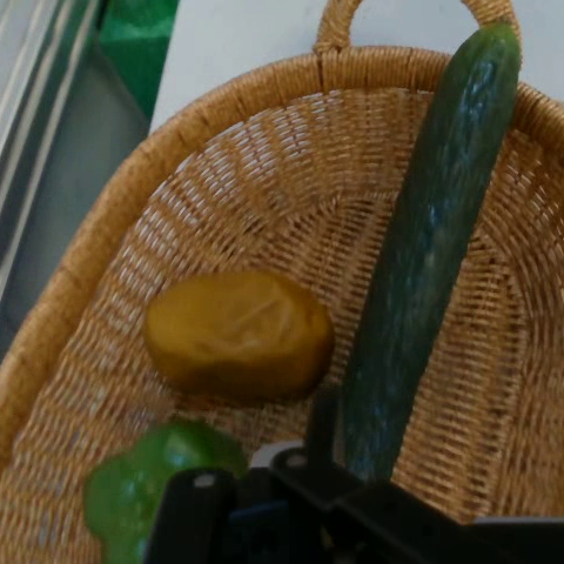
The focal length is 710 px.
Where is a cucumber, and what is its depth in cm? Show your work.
Location: (429, 248)
Opposite edges: (388, 225), (465, 251)
Size in pixels = sqrt((465 - 388)**2 + (251 - 225)**2) = 81 px
True size ~ 3.8 cm
Distance from the camera = focal length * true size / size in pixels = 710 * 3.8 / 81 = 33.3 cm
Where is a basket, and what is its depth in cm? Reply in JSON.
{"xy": [225, 152], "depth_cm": 39.4}
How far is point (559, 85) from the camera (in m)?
0.46
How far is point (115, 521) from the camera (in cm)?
26.5
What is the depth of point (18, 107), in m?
0.56
